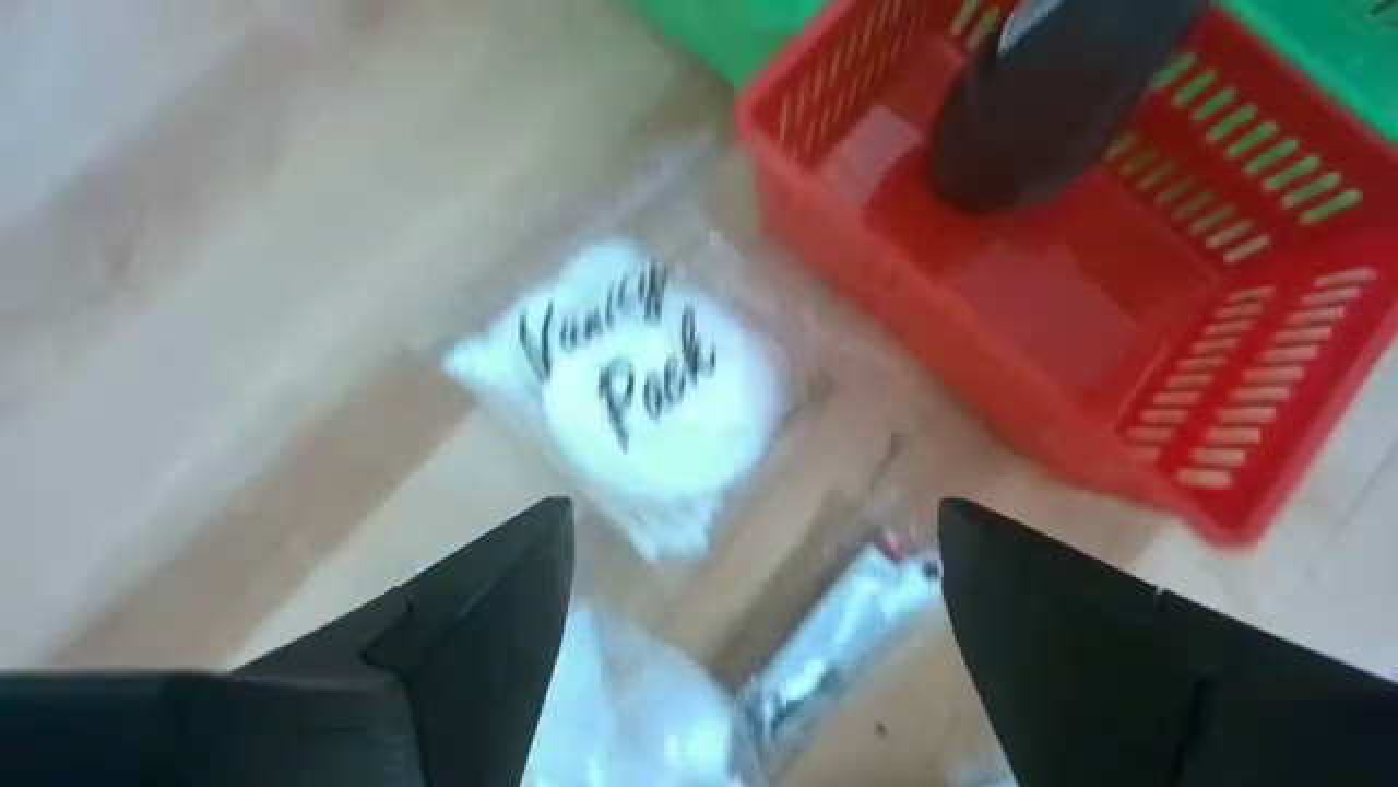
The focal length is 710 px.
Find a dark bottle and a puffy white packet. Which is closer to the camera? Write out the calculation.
Dark bottle: pixel (1051, 86), depth ≈ 15.7 cm
Puffy white packet: pixel (628, 361), depth ≈ 18.5 cm
Comparison: 15.7 < 18.5
Closer to the camera: dark bottle
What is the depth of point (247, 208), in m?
0.207
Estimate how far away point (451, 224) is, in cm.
21.1
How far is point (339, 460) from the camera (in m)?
0.198
